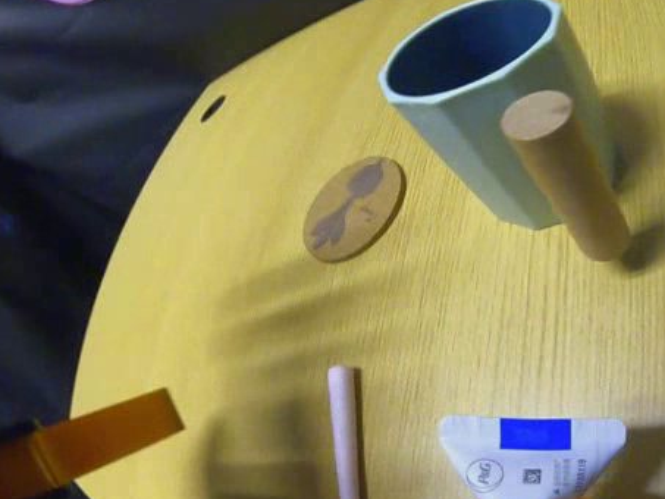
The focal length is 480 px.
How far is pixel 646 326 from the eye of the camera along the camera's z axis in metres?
0.146

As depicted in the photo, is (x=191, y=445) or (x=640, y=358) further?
(x=191, y=445)

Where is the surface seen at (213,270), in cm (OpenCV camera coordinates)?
(-10.7, 1.7, 40.8)

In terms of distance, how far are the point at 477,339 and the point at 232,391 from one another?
0.191m

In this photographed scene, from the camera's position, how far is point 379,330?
0.793 ft

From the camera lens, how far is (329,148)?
1.218 feet

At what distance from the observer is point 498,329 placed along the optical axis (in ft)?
0.632

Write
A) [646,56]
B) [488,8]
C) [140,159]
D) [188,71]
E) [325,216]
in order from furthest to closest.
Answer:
[140,159], [188,71], [325,216], [646,56], [488,8]

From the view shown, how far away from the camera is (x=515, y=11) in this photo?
165mm

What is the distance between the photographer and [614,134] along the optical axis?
200 mm

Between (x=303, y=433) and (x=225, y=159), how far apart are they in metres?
0.373

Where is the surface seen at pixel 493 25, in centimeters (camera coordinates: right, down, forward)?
(5.8, -11.3, 17.7)

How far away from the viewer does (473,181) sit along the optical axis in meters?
0.193

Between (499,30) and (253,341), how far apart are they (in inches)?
10.10

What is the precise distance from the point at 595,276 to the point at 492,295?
4.9 cm

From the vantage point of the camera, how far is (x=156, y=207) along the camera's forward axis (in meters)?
0.633

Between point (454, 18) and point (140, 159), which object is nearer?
point (454, 18)

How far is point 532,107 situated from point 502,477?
11.3cm

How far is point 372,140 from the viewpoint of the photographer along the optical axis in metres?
0.338

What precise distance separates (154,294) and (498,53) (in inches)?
16.86

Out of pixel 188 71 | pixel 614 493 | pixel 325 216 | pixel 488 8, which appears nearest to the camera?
pixel 614 493

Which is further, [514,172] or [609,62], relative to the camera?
[609,62]

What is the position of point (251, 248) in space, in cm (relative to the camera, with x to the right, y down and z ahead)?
(-6.6, -0.2, 37.7)
